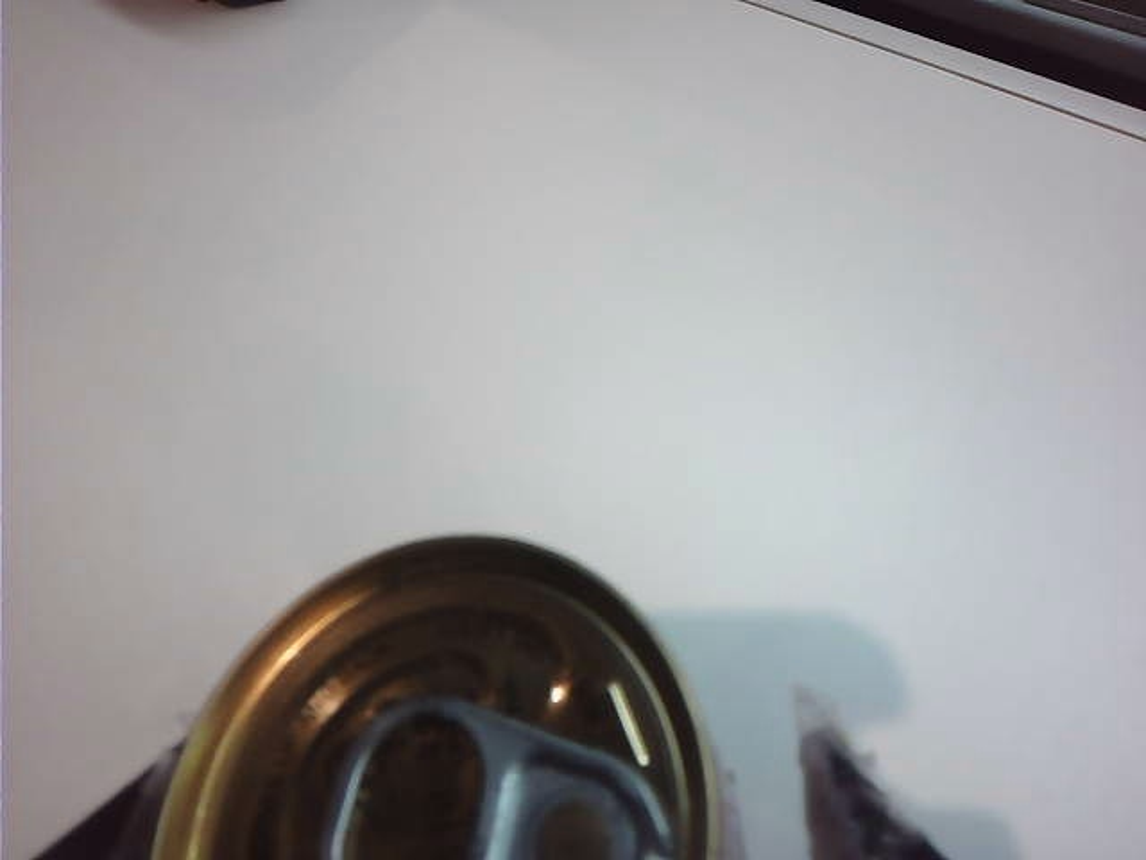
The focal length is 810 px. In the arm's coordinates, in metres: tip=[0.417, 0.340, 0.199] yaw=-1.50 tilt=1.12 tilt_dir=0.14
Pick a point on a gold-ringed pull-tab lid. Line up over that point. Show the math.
Gold-ringed pull-tab lid: pixel (446, 717)
Where the gripper would land: (507, 744)
Offset right in the image ≈ -0.001 m
Offset up in the image ≈ -0.001 m
Image right, in the arm's axes = (cos(yaw), sin(yaw)) = (cos(-1.50), sin(-1.50)) = (0.071, -0.997)
Image up, in the arm's axes = (-sin(yaw), cos(yaw)) = (0.997, 0.071)
Move = offset right * image right + offset up * image up = -0.001 * (0.071, -0.997) + (-0.001) * (0.997, 0.071) = (-0.001, 0.001) m
New position = tip + move = (0.417, 0.340) + (-0.001, 0.001) = (0.416, 0.341) m
Distance to move = sqrt((-0.001)^2 + 0.001^2) = 0.001 m
Already lined up (within 0.02 m)? 0.001 < 0.02, so yes
